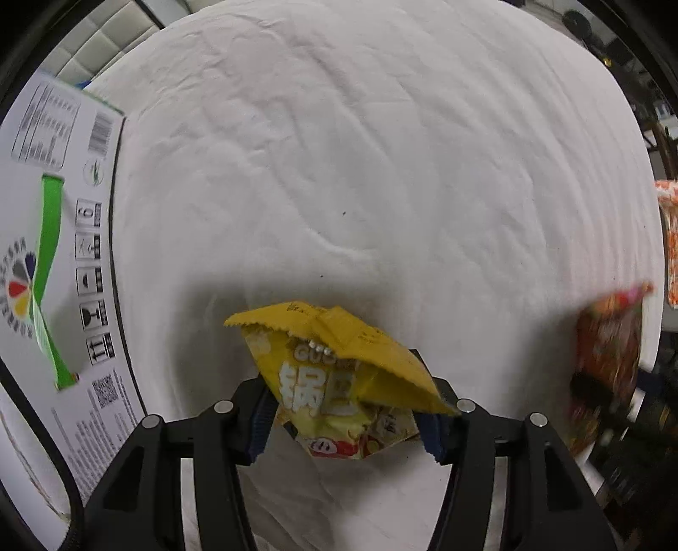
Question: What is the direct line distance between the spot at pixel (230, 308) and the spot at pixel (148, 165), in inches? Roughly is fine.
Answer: 4 in

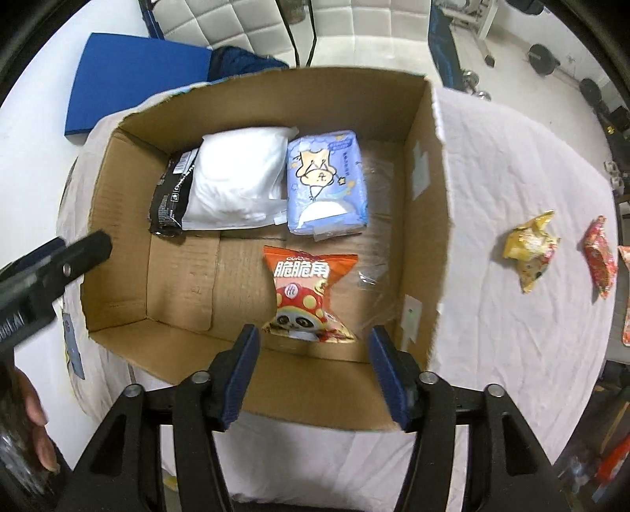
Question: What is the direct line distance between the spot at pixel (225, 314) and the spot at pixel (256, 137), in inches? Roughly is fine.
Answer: 7 in

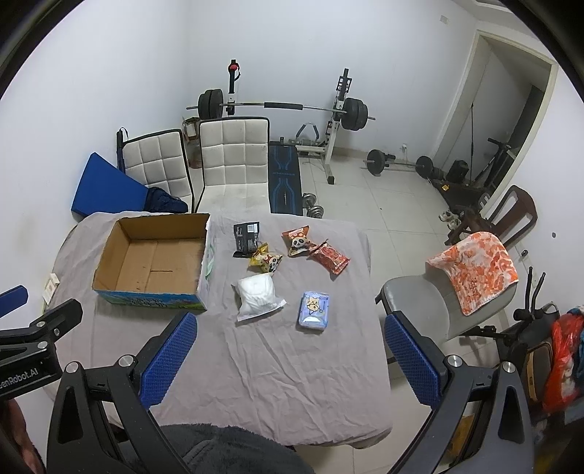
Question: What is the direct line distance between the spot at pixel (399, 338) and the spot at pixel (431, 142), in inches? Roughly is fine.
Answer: 123 in

